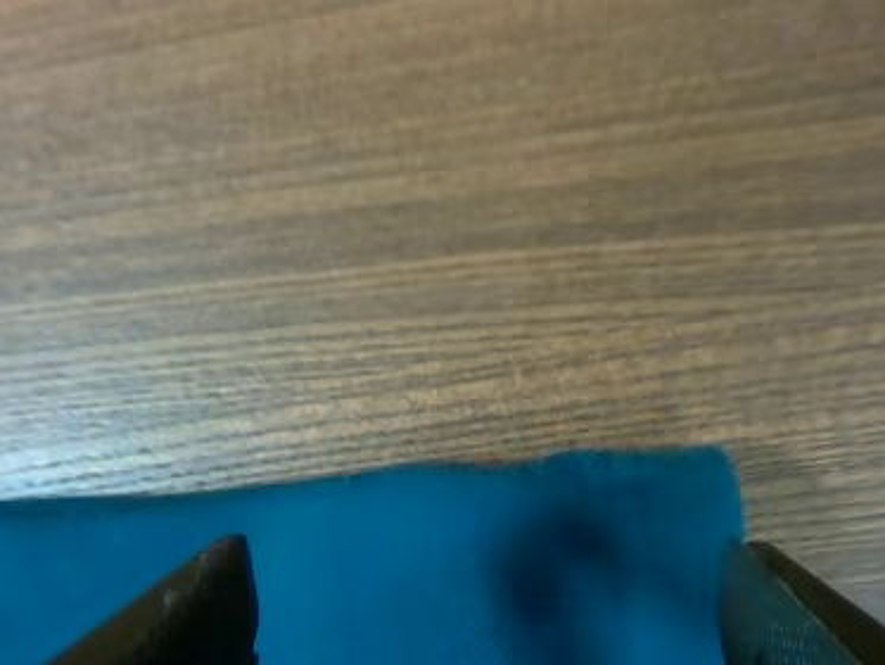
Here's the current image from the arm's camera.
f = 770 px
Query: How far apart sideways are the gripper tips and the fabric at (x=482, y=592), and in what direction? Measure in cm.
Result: left: 0.4
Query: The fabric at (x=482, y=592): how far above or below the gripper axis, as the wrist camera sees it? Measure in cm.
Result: down: 4.3
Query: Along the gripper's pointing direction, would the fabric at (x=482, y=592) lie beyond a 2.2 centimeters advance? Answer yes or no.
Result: Yes.
